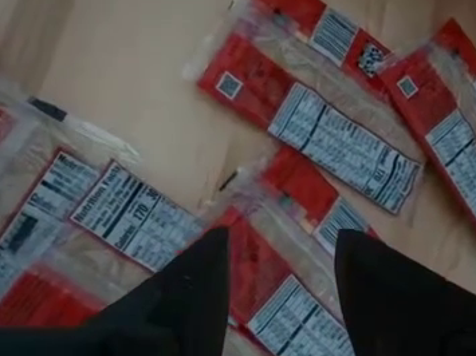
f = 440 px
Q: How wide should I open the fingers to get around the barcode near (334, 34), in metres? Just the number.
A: 0.027
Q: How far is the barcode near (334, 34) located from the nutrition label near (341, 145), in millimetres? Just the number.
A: 77
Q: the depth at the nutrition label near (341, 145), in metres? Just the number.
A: 0.281
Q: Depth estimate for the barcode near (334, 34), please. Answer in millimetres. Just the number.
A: 292
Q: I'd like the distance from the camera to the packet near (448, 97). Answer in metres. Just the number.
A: 0.307
